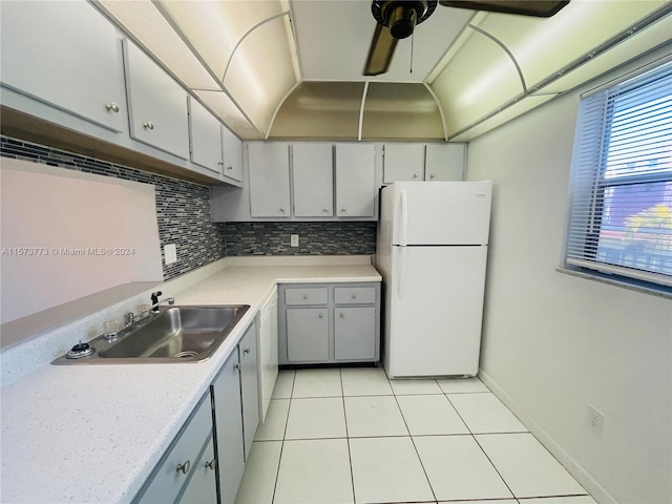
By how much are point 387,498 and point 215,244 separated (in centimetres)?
231

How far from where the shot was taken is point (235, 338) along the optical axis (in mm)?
1197

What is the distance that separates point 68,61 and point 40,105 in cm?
18

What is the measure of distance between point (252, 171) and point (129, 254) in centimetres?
134

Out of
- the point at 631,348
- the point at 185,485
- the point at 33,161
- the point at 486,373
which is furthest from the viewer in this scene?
the point at 486,373

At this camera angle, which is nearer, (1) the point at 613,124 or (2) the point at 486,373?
(1) the point at 613,124

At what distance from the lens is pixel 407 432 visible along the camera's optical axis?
1.78 meters

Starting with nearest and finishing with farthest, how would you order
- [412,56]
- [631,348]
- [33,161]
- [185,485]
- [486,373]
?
[185,485], [33,161], [631,348], [412,56], [486,373]

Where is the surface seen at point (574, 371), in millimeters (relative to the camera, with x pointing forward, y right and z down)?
(1504, 1316, 657)

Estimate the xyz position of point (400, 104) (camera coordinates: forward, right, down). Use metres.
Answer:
(2.49, 0.59, -1.34)

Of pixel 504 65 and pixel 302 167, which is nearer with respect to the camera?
pixel 504 65

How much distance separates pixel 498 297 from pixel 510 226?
57 cm

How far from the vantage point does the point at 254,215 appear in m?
2.58

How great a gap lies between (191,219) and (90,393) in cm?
162

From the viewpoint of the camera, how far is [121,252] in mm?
1420

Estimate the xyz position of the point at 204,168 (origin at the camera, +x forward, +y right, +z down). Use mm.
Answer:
(1704, -823, -521)

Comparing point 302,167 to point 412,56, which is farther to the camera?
point 302,167

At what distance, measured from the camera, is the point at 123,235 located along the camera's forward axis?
4.68 feet

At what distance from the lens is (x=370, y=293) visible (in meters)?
2.40

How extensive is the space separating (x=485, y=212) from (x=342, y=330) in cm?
152

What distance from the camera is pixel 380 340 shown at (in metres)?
2.57

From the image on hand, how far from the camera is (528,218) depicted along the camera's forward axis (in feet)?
5.99

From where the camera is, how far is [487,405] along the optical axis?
2.04m
